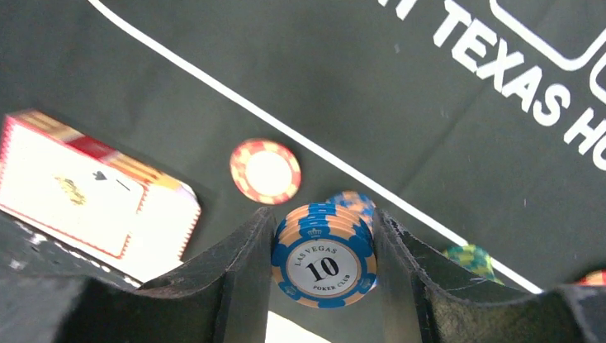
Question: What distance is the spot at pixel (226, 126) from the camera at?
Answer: Estimated at 23.5 cm.

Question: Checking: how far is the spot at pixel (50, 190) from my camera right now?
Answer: Depth: 23.9 cm.

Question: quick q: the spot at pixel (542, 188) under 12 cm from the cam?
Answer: no

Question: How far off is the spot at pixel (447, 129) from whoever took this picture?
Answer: It's roughly 22.0 cm from the lens.

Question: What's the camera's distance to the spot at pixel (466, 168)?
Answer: 22.7 cm from the camera.

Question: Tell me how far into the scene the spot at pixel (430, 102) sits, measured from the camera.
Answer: It's 21.6 cm away.

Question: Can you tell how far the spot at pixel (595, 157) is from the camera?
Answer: I'd estimate 21.5 cm.

